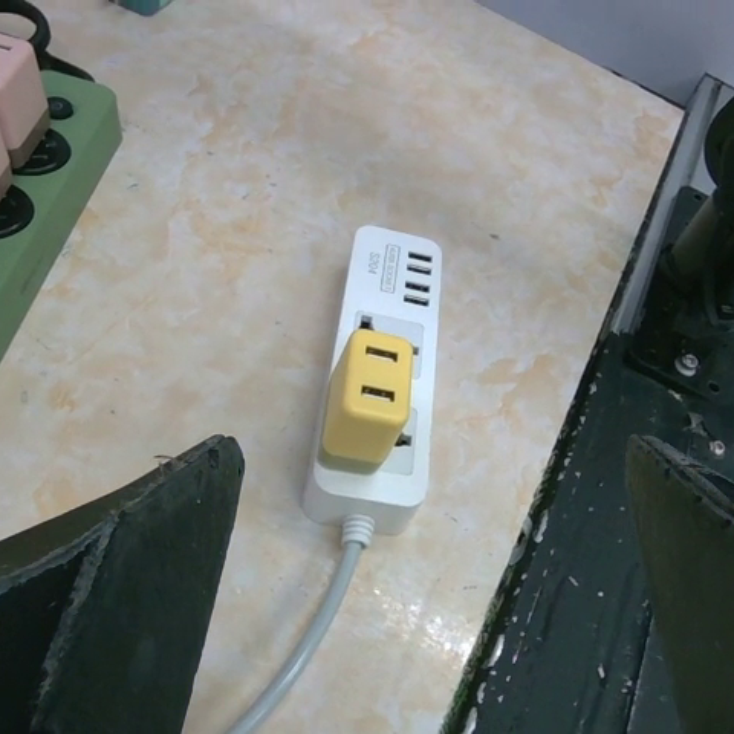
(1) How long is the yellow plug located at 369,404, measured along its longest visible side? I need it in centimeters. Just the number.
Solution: 5.1
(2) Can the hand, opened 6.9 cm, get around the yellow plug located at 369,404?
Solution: Yes.
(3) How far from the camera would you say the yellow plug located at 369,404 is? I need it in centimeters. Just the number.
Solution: 23.8
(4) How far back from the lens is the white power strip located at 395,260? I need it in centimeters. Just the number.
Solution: 34.6
